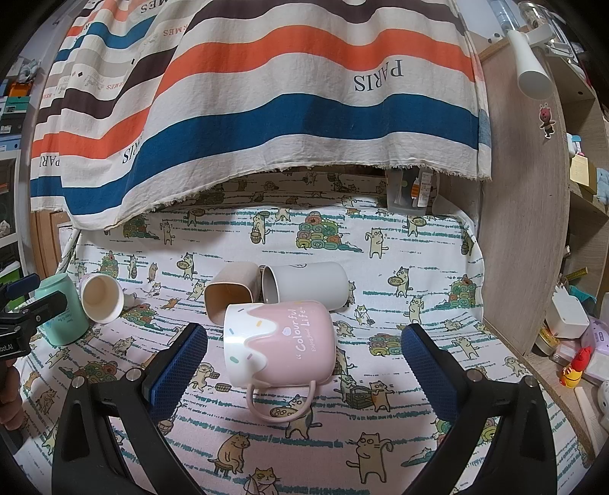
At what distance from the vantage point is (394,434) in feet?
0.485

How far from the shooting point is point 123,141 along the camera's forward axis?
13.44 inches

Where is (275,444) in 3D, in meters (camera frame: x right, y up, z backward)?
(-0.023, -0.150, -0.141)

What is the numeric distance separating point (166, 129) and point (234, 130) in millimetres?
108

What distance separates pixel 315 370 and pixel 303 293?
135 millimetres

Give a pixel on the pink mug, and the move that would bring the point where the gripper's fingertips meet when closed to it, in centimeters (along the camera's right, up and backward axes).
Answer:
[281, 342], offset (-1.9, -3.2, -4.7)

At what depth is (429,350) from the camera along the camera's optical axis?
79 mm

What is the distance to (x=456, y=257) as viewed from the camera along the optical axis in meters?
0.377

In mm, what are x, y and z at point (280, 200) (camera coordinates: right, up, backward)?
(-49, 112, -454)

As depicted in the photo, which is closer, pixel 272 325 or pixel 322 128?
pixel 272 325

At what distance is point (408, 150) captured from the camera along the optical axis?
29.0cm

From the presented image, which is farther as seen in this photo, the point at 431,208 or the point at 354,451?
the point at 431,208

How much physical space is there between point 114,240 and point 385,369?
23.22 inches

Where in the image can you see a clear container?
[415, 190]

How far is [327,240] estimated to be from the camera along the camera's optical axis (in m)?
0.389

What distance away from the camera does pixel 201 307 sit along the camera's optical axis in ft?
1.164

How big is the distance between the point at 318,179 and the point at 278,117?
0.240 meters

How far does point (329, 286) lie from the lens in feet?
1.067

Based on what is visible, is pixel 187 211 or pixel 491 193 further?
pixel 187 211
